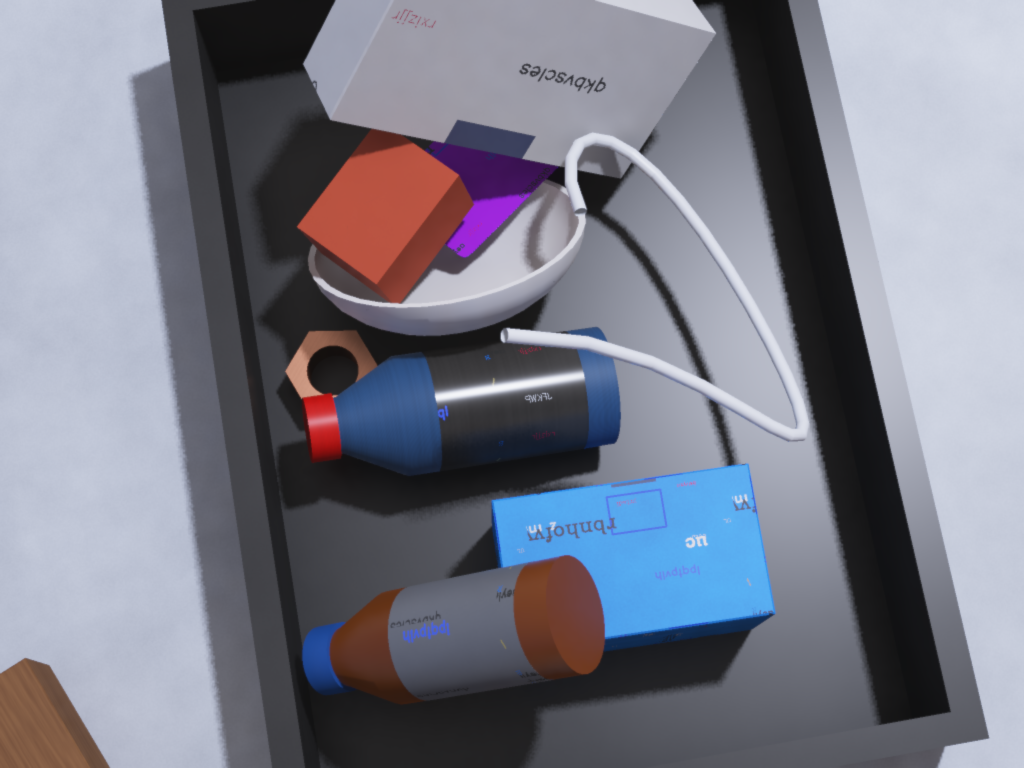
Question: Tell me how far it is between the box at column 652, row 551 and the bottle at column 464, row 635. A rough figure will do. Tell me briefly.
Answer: Estimated: 10 cm.

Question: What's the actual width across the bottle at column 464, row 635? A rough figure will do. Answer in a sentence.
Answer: I'd estimate 5 cm.

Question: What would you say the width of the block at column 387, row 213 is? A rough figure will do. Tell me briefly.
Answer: roughly 6 cm

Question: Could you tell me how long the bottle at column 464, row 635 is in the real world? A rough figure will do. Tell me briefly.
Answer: around 13 cm

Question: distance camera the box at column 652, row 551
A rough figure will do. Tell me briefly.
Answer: Close to 78 cm.

